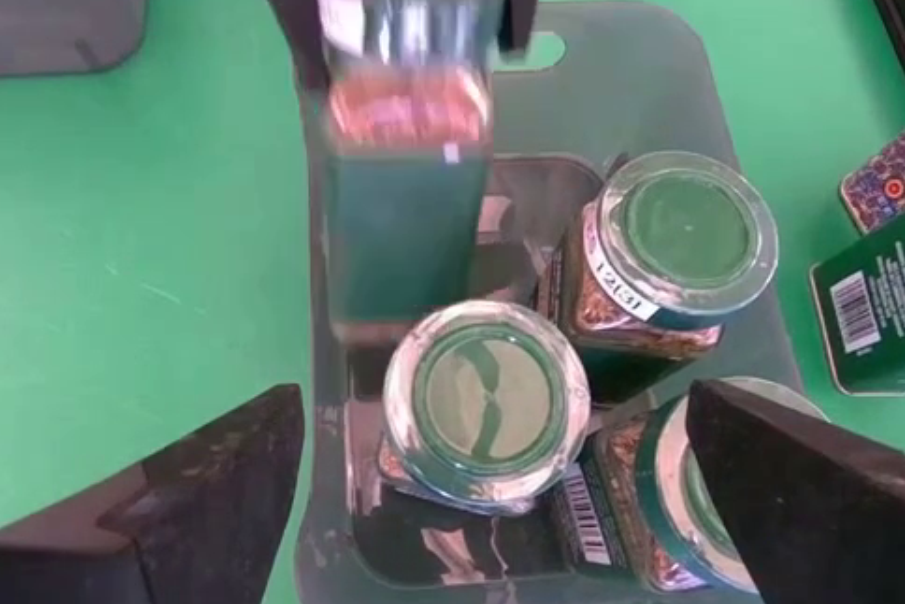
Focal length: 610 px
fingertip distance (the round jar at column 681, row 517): 5.0 cm.
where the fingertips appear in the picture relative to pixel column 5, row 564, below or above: Above.
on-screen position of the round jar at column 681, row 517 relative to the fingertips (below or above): Below.
